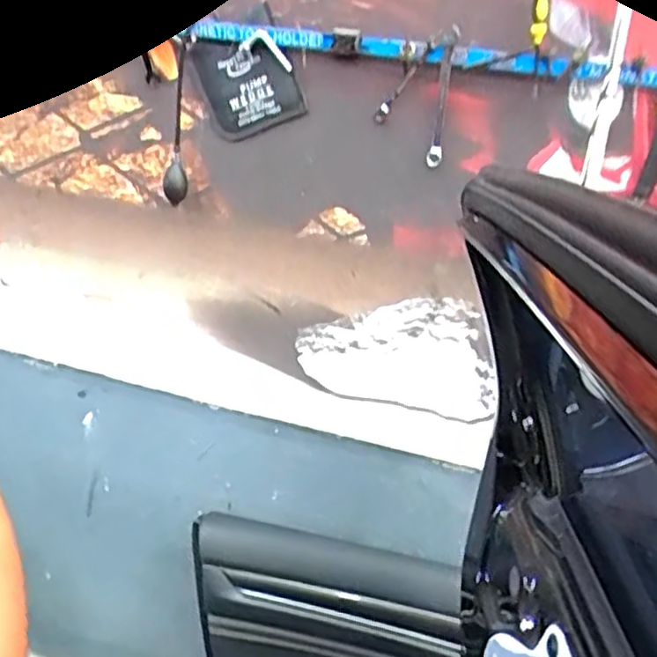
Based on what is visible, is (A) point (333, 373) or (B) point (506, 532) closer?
(B) point (506, 532)

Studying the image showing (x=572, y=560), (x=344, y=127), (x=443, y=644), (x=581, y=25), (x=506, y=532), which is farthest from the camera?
(x=443, y=644)

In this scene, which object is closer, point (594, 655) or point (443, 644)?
point (594, 655)

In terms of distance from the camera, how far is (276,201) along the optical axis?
1.164 meters

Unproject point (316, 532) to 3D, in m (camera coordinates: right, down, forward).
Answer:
(-0.022, 0.373, 1.275)

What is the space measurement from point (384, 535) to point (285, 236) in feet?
1.830

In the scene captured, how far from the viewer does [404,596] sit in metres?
1.218

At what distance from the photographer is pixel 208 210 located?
1.200 meters

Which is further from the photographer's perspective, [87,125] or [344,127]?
[87,125]

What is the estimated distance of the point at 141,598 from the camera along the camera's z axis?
1.421m

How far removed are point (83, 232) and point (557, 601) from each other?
3.390 feet

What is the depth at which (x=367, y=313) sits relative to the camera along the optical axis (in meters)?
1.156

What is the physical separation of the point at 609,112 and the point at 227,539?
92.9 cm

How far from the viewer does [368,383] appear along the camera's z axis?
1.198 m

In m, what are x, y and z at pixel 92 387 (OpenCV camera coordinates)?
(-0.473, 0.119, 1.400)

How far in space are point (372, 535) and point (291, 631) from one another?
220 millimetres

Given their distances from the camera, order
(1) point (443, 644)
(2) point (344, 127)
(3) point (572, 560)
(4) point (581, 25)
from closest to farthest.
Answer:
(3) point (572, 560) < (4) point (581, 25) < (2) point (344, 127) < (1) point (443, 644)

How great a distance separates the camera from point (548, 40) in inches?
36.99

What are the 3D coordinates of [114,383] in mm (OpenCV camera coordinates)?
(-426, 109, 1385)

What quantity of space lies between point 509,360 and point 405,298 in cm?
55.8

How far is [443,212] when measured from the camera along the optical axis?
1.027 meters

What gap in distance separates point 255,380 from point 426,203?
0.437 meters

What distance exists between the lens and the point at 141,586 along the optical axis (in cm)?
141.4
